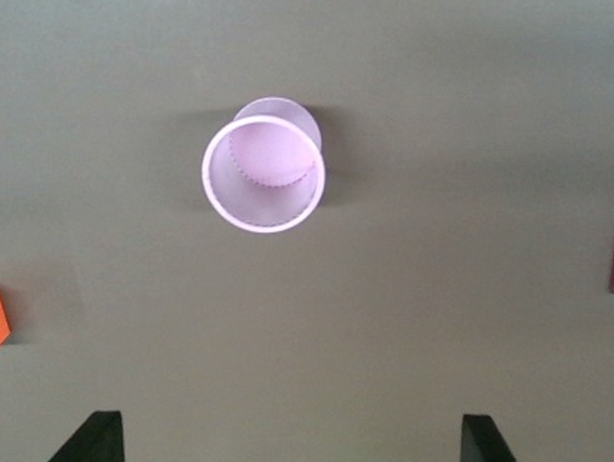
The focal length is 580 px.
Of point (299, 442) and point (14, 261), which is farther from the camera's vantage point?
point (299, 442)

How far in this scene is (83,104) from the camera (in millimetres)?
502

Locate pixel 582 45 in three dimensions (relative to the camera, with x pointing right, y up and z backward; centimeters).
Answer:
(23.1, 15.6, -47.2)

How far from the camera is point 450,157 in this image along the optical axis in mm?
511

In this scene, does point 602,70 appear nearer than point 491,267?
Yes

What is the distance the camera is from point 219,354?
0.60 metres

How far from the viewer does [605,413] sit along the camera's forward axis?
61.5cm

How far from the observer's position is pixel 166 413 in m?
0.63

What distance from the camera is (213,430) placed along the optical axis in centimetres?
63.4

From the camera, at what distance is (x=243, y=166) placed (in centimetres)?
51.3

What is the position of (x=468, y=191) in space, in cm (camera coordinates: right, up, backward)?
(14.9, 3.6, -52.3)

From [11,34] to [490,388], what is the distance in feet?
1.86

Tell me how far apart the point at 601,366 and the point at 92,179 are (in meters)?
0.55

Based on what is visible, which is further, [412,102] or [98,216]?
[98,216]

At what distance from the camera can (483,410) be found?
2.025 ft

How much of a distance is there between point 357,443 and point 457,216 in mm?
285

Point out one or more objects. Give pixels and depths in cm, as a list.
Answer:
- pink cup (264, 172): 51.6 cm

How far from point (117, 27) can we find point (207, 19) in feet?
0.25
